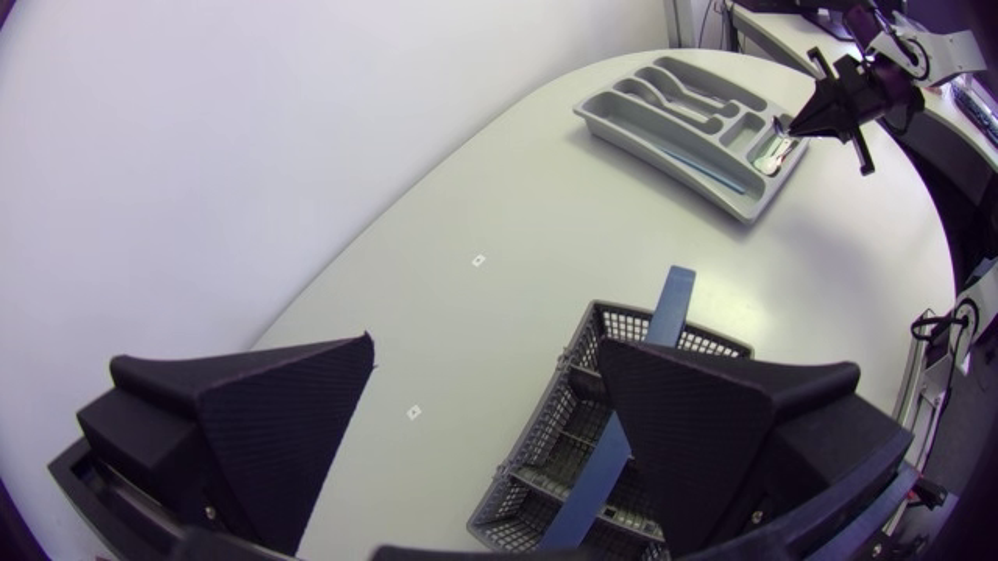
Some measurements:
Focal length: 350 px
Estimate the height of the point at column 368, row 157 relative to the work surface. 4.2 inches.
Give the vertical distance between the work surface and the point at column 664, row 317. 8.4 inches.
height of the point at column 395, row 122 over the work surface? 5.0 inches.
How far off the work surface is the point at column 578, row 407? 1.5 inches.
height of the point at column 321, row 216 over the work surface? 3.2 inches.
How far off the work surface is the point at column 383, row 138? 4.6 inches.
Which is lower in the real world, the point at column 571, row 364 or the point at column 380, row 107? The point at column 571, row 364.
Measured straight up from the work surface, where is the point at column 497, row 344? 0.0 inches.
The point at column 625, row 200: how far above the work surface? 0.0 inches.
